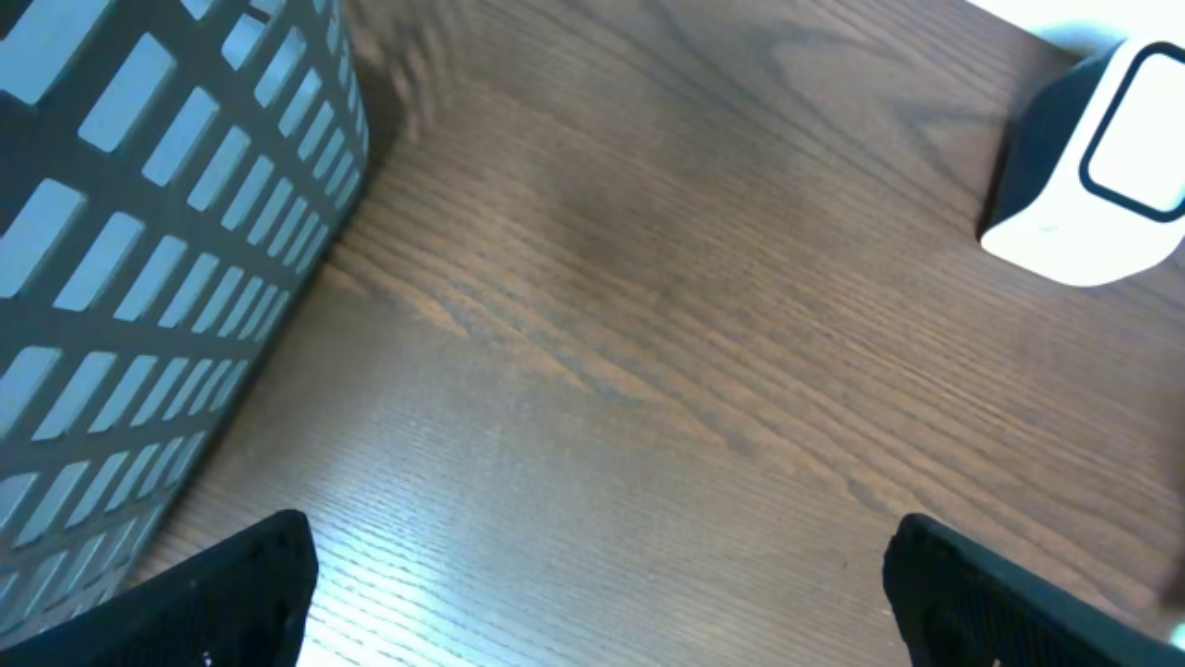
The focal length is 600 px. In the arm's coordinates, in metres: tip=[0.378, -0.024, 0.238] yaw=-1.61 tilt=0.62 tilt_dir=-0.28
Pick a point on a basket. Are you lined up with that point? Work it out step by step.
Basket: at (149, 241)
Spot straight below the gripper: (520, 456)
Offset right in the image ≈ -0.106 m
Offset up in the image ≈ 0.064 m
Image right, in the arm's axes = (cos(yaw), sin(yaw)) = (cos(-1.61), sin(-1.61)) = (-0.039, -0.999)
Image up, in the arm's axes = (-sin(yaw), cos(yaw)) = (0.999, -0.039)
Move = offset right × image right + offset up × image up = -0.106 × (-0.039, -0.999) + 0.064 × (0.999, -0.039) = (0.068, 0.103) m
New position = tip + move = (0.378, -0.024) + (0.068, 0.103) = (0.446, 0.079) m
Length of the move = √(0.068² + 0.103²) = 0.123 m
Lined up (within 0.02 m)? 0.123 ≥ 0.02, so no
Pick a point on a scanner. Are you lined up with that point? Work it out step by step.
Scanner: at (1102, 176)
Spot straight below the gripper: (520, 456)
Offset right in the image ≈ 0.310 m
Offset up in the image ≈ 0.155 m
Image right, in the arm's axes = (cos(yaw), sin(yaw)) = (cos(-1.61), sin(-1.61)) = (-0.039, -0.999)
Image up, in the arm's axes = (-sin(yaw), cos(yaw)) = (0.999, -0.039)
Move = offset right × image right + offset up × image up = 0.310 × (-0.039, -0.999) + 0.155 × (0.999, -0.039) = (0.143, -0.316) m
New position = tip + move = (0.378, -0.024) + (0.143, -0.316) = (0.521, -0.340) m
Length of the move = √(0.143² + (-0.316)²) = 0.347 m
Lined up (within 0.02 m)? 0.347 ≥ 0.02, so no
